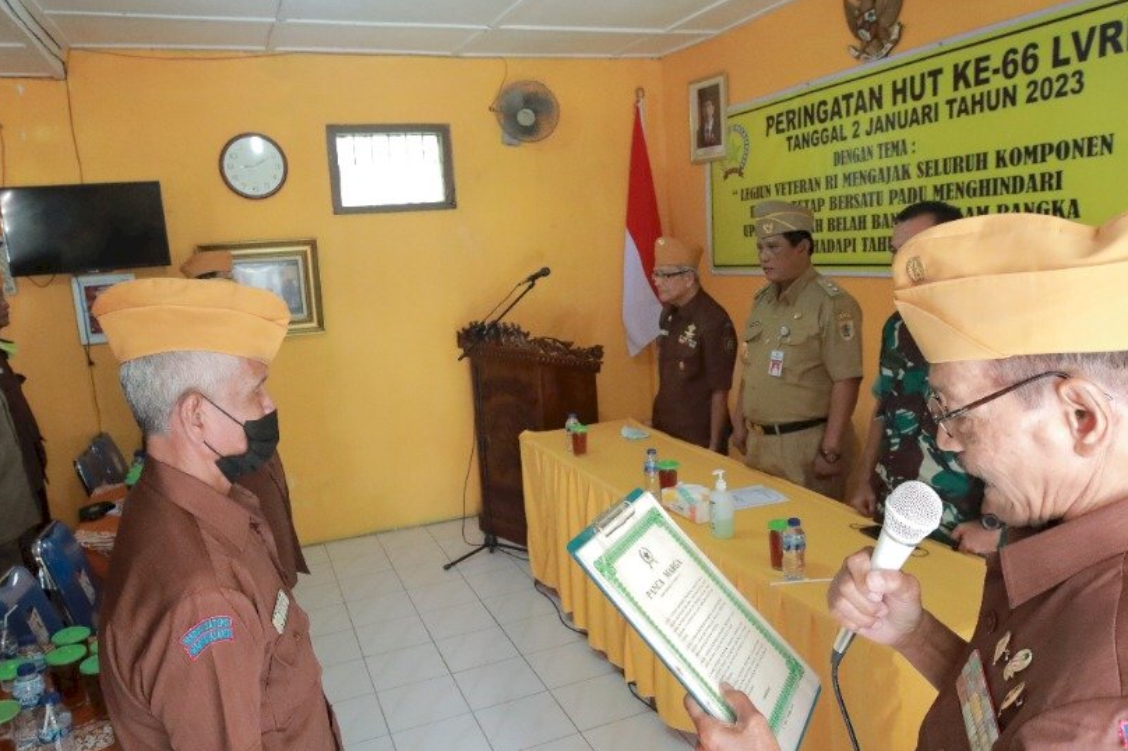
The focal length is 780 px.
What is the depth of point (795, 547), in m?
2.227
